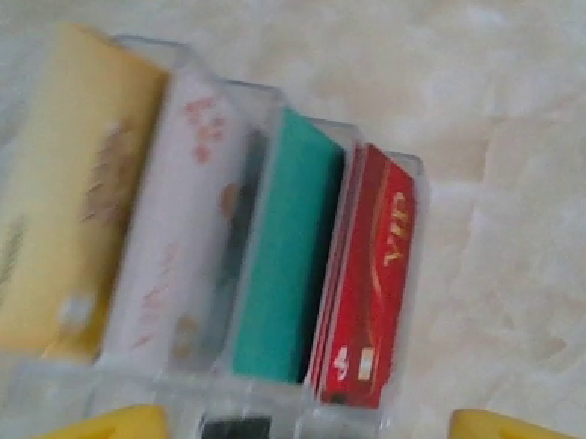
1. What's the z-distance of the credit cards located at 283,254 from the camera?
approx. 0.192 metres
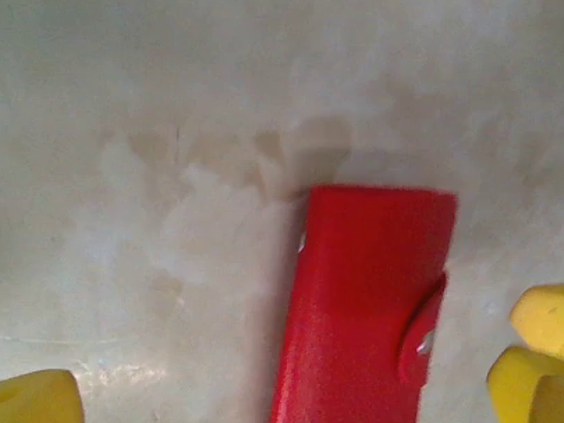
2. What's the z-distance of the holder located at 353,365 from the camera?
approx. 0.177 metres
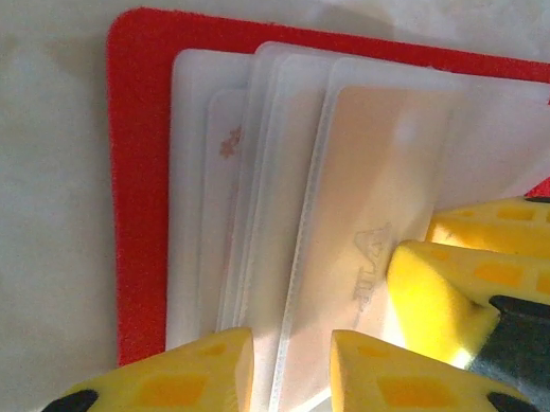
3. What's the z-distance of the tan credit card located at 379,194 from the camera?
approx. 0.102 metres
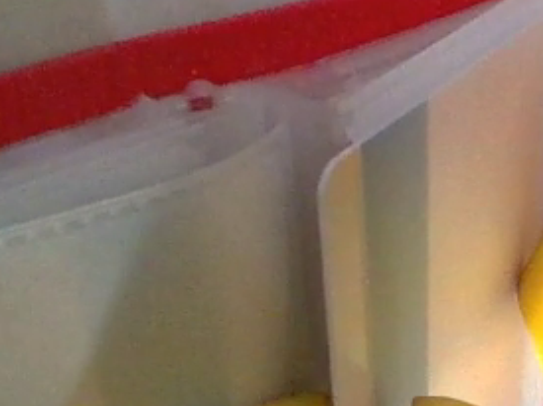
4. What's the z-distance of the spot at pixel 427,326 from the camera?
approx. 0.105 metres
